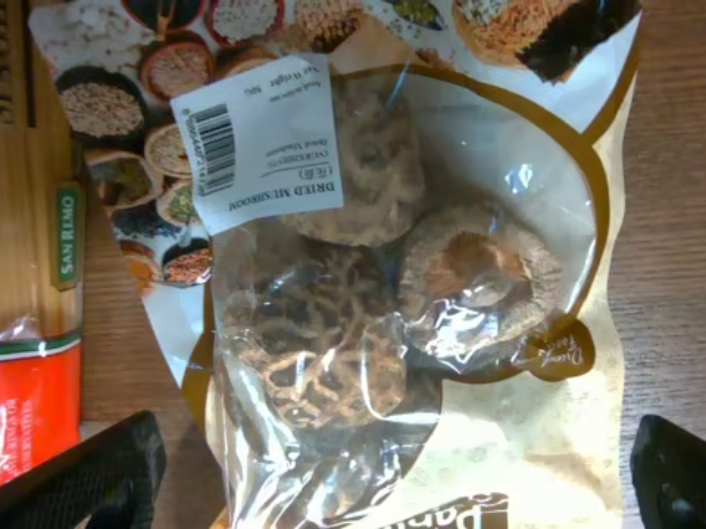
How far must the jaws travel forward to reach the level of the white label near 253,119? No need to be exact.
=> approximately 6 cm
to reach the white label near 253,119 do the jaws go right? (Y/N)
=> N
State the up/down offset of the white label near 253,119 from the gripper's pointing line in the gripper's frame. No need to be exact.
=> up by 5 cm
